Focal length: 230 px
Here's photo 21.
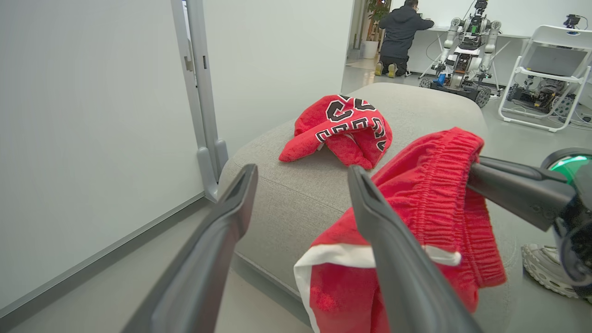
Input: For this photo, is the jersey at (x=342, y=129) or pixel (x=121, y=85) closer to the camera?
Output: The nearer one is the jersey at (x=342, y=129).
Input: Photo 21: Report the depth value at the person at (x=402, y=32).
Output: Estimated at 314.1 centimeters.
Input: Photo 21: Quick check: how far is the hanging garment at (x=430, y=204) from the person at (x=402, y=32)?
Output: roughly 379.2 centimeters
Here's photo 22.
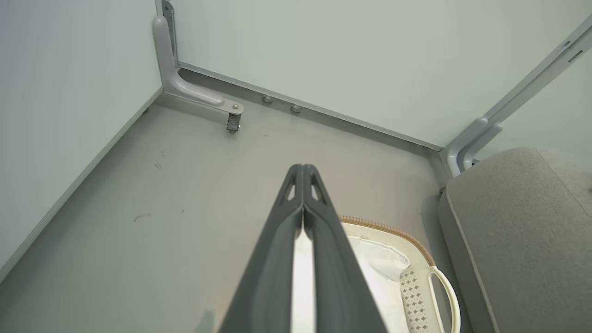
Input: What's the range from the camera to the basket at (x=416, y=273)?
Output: The depth is 41.5 centimeters.
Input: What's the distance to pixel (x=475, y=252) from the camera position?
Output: Its depth is about 47.4 centimeters.
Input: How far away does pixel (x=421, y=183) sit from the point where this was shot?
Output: Somewhere near 75.1 centimeters.
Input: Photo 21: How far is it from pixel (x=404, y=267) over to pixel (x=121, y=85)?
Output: Around 60.7 centimeters.
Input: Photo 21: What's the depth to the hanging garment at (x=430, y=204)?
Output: I'd say 11.8 centimeters.
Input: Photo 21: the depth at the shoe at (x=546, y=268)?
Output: I'd say 59.1 centimeters.
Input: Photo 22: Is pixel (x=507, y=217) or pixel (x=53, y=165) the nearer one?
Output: Pixel (x=53, y=165) is nearer.
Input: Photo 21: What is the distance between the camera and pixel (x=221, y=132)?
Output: It's about 74.7 centimeters away.
